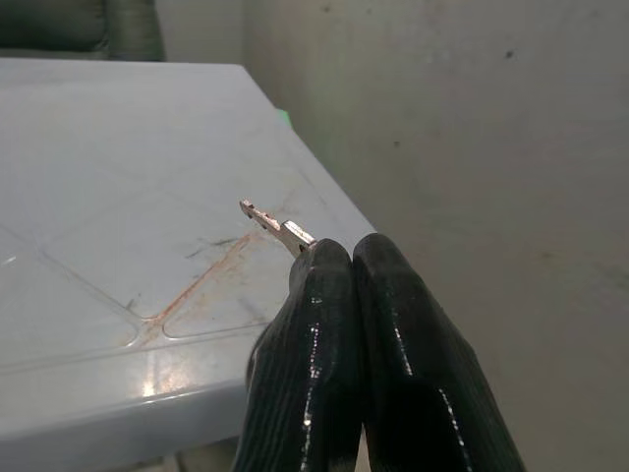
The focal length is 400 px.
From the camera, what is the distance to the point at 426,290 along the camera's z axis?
72 millimetres

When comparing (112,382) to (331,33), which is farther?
(331,33)

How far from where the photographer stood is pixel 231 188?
321mm

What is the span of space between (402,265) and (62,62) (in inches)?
40.75

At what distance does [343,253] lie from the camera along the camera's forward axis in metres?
0.09

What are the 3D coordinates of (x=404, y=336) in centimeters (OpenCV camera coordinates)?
(1.4, 1.6, 6.1)

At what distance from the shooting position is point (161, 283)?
0.22m

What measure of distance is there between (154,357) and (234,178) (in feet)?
0.62

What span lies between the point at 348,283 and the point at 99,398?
13.8 cm

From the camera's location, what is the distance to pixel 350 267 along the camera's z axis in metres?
0.09

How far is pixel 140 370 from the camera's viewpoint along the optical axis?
171 mm

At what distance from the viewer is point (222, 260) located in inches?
9.22

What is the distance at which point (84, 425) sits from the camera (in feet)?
0.50

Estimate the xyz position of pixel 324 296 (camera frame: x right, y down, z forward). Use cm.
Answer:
(0.2, 1.1, 6.8)

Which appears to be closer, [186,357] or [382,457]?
[382,457]

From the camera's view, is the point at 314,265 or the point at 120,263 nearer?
the point at 314,265

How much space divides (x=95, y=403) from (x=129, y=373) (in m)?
0.02
